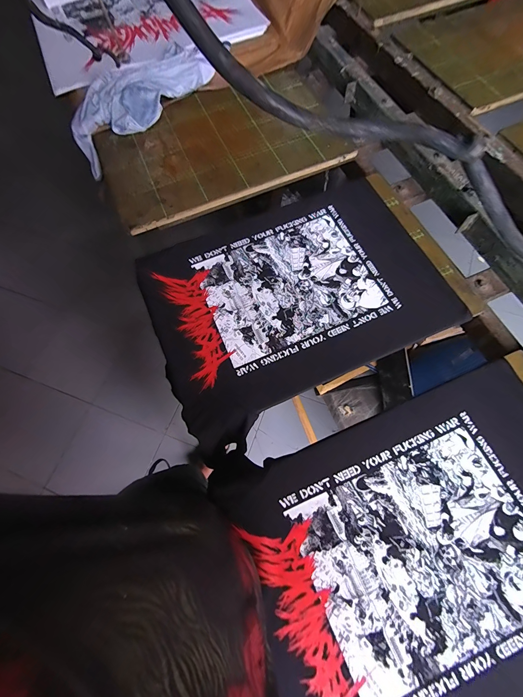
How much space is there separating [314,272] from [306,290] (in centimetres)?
4.6

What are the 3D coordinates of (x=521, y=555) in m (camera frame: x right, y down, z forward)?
(0.369, 0.293, 0.423)

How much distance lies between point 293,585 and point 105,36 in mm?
1433

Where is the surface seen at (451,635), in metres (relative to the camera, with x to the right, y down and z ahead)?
(0.249, 0.378, 0.392)

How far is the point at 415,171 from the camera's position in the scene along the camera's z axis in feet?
2.288

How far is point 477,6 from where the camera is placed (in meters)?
0.898

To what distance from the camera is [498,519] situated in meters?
0.440

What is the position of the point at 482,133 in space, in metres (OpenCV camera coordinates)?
(0.498, -0.486, 0.672)

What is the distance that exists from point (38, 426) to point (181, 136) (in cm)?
141.1

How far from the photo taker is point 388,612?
1.325 feet

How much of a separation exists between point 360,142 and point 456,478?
77.6 cm

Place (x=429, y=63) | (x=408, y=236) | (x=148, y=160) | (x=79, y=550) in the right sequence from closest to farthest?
(x=79, y=550) < (x=408, y=236) < (x=148, y=160) < (x=429, y=63)

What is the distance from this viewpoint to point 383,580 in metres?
0.417

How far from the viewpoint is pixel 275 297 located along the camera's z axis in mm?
587

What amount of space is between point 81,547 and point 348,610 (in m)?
0.370

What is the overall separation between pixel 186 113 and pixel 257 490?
91.9 cm

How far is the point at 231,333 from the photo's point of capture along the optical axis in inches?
22.17

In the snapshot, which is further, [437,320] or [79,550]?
[437,320]

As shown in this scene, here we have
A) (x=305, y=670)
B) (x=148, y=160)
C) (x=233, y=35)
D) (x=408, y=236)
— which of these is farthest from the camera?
(x=233, y=35)

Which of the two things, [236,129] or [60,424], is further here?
[60,424]

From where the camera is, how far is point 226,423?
509 millimetres

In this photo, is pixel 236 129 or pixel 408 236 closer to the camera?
pixel 408 236

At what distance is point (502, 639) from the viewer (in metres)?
0.388
